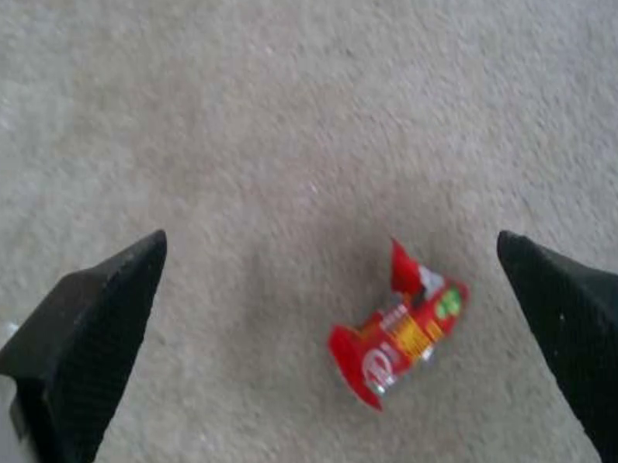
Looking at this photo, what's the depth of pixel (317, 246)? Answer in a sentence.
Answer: It's roughly 19.9 cm from the lens.
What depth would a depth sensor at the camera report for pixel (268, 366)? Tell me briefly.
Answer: 18.8 cm.
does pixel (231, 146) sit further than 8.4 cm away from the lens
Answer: yep
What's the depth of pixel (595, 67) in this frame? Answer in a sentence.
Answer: Its depth is about 21.9 cm.
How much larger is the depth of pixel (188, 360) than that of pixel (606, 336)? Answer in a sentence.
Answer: It's 10.3 cm farther away.
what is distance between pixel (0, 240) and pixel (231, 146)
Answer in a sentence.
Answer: My estimate is 11.0 cm.
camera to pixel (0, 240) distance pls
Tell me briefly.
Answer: 16.5 cm.
